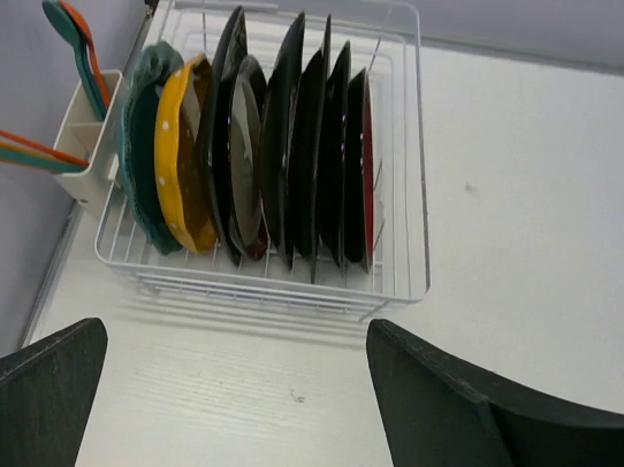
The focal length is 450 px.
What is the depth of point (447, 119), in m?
0.628
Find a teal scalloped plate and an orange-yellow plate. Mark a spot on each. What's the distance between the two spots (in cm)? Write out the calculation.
Teal scalloped plate: pixel (145, 142), depth ≈ 39.7 cm
Orange-yellow plate: pixel (183, 152), depth ≈ 36.7 cm
Difference across the image ≈ 4.2 cm
Depth difference = 39.7 - 36.7 = 3.0 cm
Distance = sqrt(difference across the image^2 + depth difference^2) = sqrt(4.2^2 + 3.0^2) = 5.2 cm
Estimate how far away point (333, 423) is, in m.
0.458
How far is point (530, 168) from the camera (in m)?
0.597
